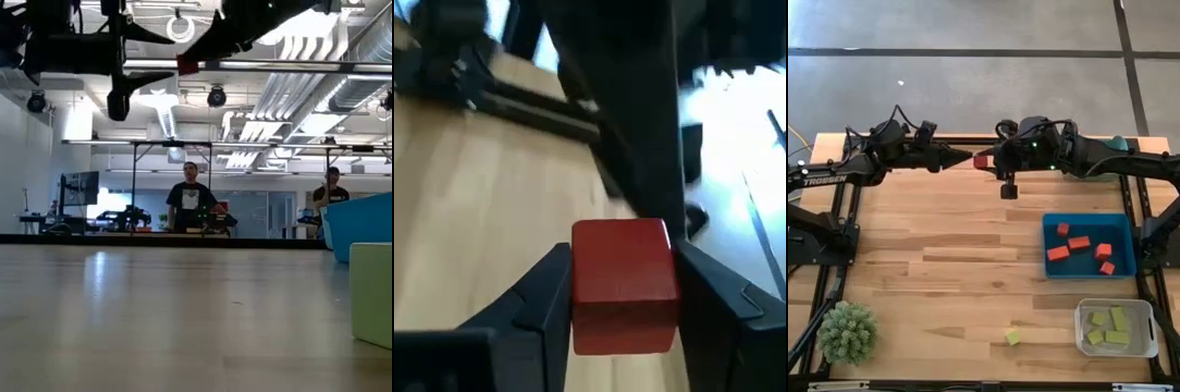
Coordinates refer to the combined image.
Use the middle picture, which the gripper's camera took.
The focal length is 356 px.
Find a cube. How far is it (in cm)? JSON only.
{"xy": [625, 285], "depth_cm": 9.0}
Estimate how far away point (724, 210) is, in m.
2.204
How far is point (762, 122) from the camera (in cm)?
321.4
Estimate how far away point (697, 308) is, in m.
0.080
